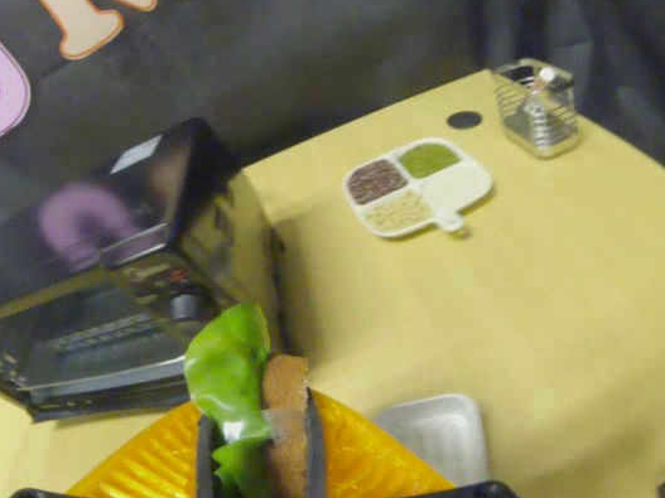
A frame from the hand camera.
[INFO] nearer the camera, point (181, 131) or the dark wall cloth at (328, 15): point (181, 131)
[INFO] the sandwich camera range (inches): 4.0
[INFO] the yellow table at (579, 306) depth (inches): 12.0
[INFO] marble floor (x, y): marble floor not visible
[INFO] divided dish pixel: (418, 187)
